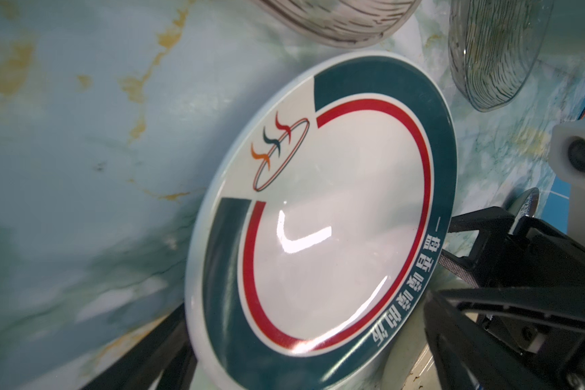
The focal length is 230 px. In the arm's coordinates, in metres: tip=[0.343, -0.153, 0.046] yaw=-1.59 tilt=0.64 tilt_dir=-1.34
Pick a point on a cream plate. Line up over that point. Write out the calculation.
Cream plate: pixel (322, 224)
Where the gripper would land: (283, 271)
Offset right in the picture ≈ 0.025 m
Offset up in the picture ≈ 0.016 m
Picture right, in the arm's axes = (cos(yaw), sin(yaw)) = (cos(-1.59), sin(-1.59)) = (-0.019, -1.000)
Picture up, in the arm's axes = (-sin(yaw), cos(yaw)) = (1.000, -0.019)
Move = offset right · picture right + offset up · picture up = 0.025 · (-0.019, -1.000) + 0.016 · (1.000, -0.019) = (0.016, -0.025) m
New position = tip + move = (0.343, -0.153) + (0.016, -0.025) = (0.359, -0.178) m
Distance to move = √(0.016² + (-0.025)²) = 0.030 m
Lined up before moving (within 0.02 m)? 0.030 ≥ 0.02, so no
